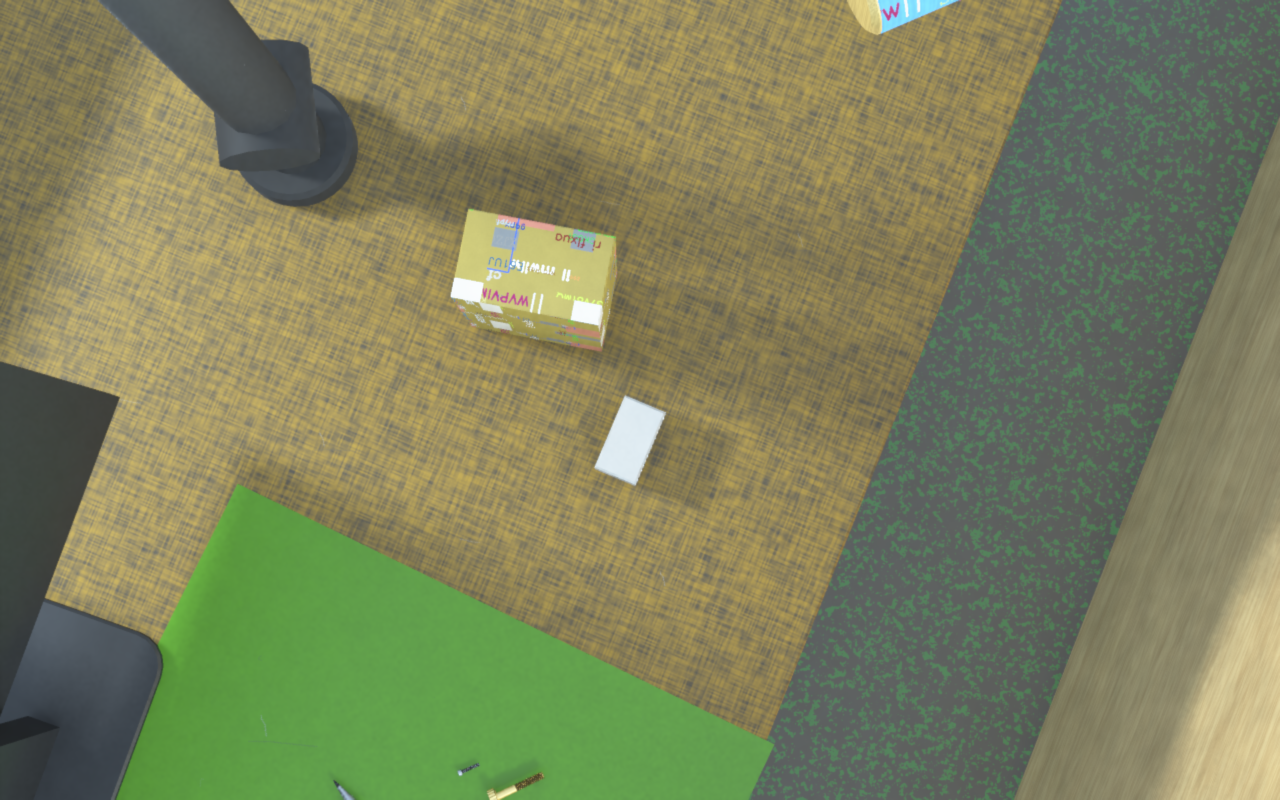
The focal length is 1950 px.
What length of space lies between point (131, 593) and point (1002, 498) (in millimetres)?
1041

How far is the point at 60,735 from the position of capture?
55.56 inches

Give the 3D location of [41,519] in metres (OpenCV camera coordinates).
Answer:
(-0.394, 0.079, 1.285)

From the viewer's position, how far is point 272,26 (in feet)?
4.797

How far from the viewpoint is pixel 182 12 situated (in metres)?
1.017

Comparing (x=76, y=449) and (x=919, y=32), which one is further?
(x=919, y=32)

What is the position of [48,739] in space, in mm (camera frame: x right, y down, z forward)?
(-421, 242, 1391)

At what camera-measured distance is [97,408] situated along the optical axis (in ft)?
4.340

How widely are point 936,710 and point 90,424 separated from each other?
1.101m

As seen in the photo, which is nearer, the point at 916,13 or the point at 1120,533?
the point at 916,13

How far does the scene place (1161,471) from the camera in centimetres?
205.0

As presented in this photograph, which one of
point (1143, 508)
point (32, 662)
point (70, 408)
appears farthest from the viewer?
point (1143, 508)

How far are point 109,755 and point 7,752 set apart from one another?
0.394 ft

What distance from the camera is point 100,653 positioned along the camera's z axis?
1.416 meters

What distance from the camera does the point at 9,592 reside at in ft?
4.174

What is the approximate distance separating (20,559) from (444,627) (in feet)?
1.019

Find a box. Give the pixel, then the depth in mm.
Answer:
(535, 279), 1271 mm

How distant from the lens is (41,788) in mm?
1408
